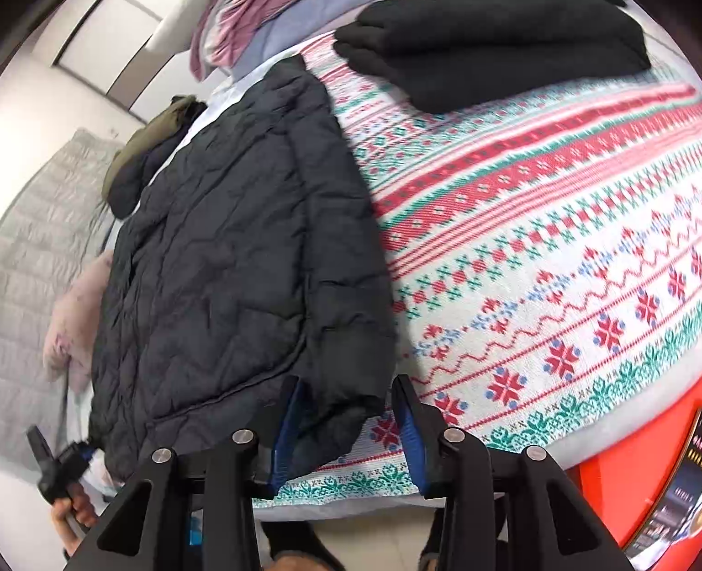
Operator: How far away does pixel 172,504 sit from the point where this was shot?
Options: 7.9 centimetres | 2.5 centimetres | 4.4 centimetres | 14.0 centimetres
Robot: 4.4 centimetres
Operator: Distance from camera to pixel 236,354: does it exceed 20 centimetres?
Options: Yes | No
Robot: No
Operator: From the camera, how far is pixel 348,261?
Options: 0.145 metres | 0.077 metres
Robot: 0.145 metres
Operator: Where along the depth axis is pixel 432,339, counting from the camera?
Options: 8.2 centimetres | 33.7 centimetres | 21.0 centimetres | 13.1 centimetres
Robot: 13.1 centimetres
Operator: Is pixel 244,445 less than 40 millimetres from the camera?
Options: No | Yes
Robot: No
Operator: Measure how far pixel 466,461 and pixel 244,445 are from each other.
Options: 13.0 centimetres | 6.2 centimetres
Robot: 6.2 centimetres
